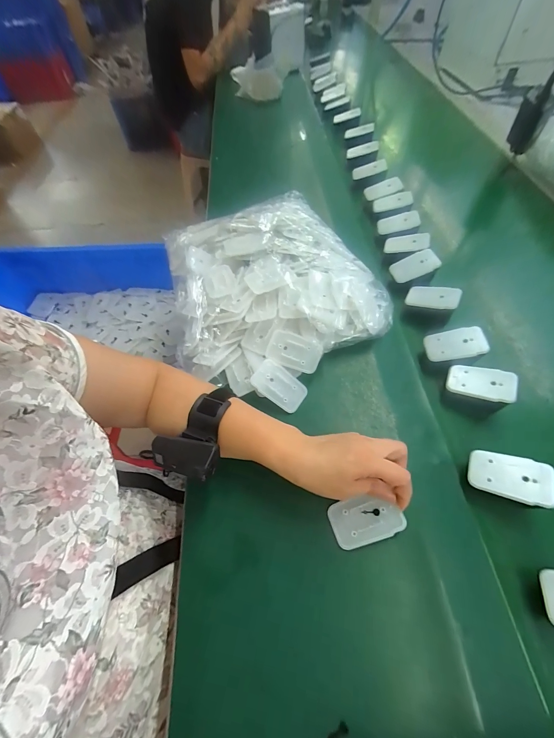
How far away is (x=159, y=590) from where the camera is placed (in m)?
0.32

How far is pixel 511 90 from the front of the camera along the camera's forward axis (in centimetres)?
71.8

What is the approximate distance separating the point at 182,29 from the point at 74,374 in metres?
1.09

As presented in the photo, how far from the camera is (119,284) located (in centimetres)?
77.5

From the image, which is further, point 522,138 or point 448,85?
point 448,85

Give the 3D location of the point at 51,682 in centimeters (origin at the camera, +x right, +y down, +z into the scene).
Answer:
(-13.5, 18.9, 18.0)

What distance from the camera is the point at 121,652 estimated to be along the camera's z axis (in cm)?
27.2

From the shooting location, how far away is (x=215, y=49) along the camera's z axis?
0.85 metres

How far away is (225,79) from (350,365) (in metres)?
0.98

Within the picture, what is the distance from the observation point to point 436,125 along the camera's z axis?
0.81 metres

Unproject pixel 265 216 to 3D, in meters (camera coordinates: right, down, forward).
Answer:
(-0.018, -0.234, 0.462)

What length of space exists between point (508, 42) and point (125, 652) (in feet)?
4.57

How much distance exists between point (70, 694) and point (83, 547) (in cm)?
7.9

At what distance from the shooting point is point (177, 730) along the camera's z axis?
243mm

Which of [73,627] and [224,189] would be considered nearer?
[73,627]

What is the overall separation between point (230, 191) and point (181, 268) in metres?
0.82

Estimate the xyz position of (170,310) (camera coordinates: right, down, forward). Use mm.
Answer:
(-251, -137, 707)

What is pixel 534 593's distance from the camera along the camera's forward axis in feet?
0.92

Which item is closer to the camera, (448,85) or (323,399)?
(323,399)

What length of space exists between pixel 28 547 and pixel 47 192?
2359 mm

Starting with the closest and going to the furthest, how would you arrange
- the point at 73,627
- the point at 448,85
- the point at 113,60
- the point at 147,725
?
the point at 73,627 → the point at 147,725 → the point at 448,85 → the point at 113,60

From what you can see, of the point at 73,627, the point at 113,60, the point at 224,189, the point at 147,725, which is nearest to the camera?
the point at 73,627

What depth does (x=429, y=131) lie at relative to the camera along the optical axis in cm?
84.2
